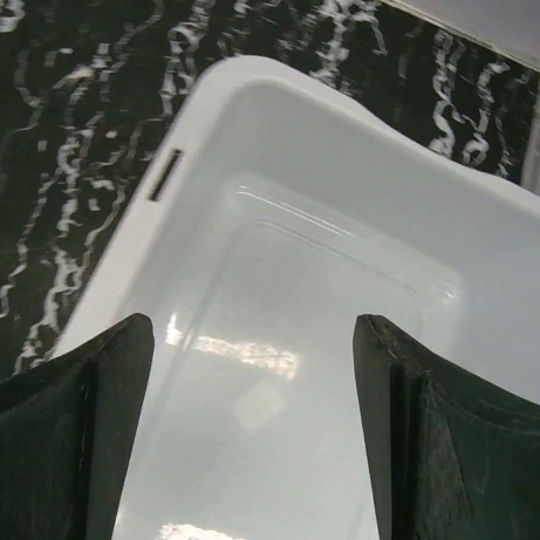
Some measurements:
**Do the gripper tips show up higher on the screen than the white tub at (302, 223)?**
no

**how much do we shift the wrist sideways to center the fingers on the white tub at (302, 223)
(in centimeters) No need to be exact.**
3 cm right

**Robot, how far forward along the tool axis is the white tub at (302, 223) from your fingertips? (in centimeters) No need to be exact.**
25 cm

